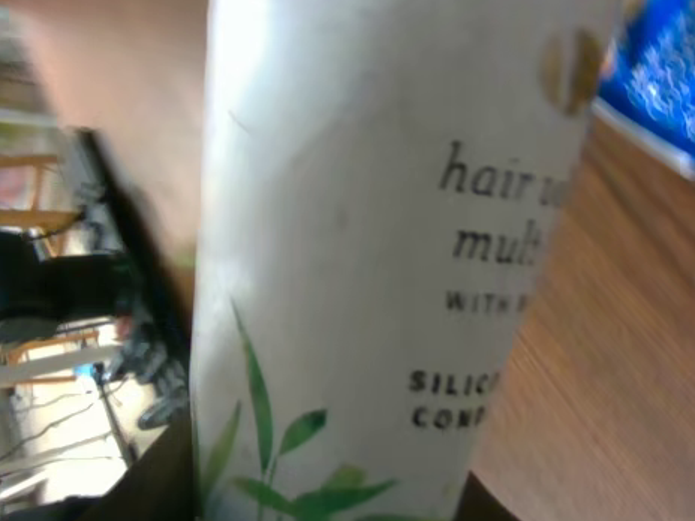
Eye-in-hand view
Looking at this photo, what's the depth of the point at (68, 460) in centimeters? Round it. Return JSON.
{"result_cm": 183}
Of the two, the point at (668, 160) and the point at (373, 446), which is closest to the camera? Return JSON.
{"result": "point at (373, 446)"}
Find the distance between the point at (668, 160) and the point at (373, 446). [centimeters] Round it. Return JSON.
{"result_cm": 20}
Guess how far the point at (662, 59) is from the lens. [centimeters] Round it. Return JSON.
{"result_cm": 19}
How far would I have to move to get from the point at (333, 394) to the point at (662, 59) in a straight line in centimeters? Round it. Return JSON.
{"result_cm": 20}
What distance separates the point at (682, 494) from the camera in centimeters? Round it. Return JSON.
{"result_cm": 21}
is the point at (442, 443) closer than 9.1 centimeters to the camera
Return JSON.
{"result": true}
How far do you reckon the point at (68, 460) is from the point at (682, 494) in centimeters? Round it. Return JSON.
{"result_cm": 217}
